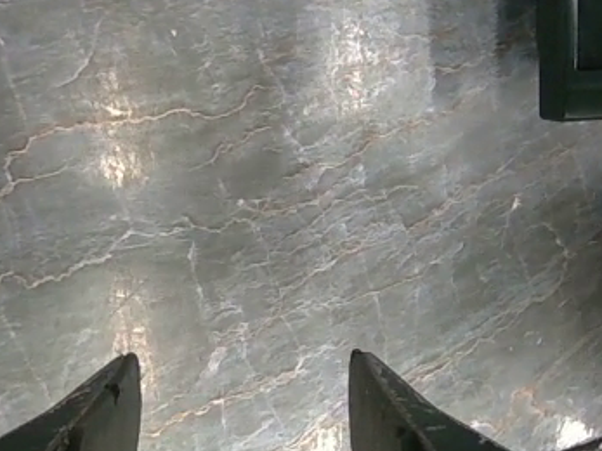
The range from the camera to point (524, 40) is 24 cm.
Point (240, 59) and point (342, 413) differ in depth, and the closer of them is point (240, 59).
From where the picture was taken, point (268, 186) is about 20 cm away.
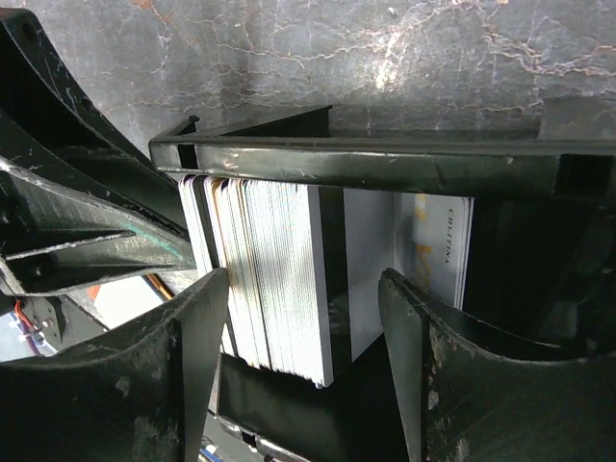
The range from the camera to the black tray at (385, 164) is 8 cm.
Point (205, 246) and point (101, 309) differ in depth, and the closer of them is point (205, 246).
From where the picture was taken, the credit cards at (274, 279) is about 14 cm away.
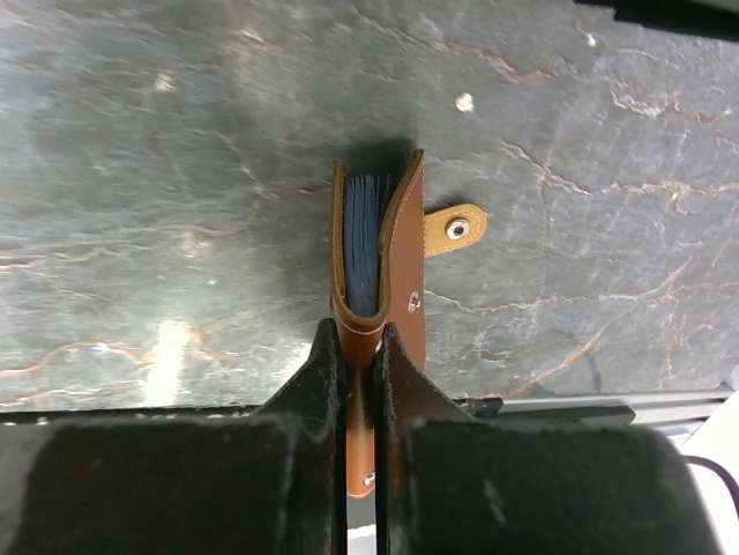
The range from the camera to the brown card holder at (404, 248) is 14 cm.
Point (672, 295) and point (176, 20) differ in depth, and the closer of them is point (176, 20).
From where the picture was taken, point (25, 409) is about 16 cm away.
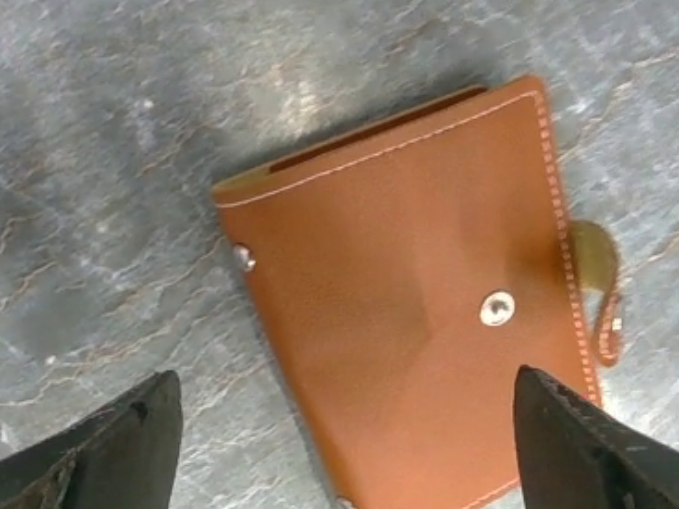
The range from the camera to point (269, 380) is 18 cm.
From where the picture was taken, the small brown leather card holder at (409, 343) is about 17 cm away.
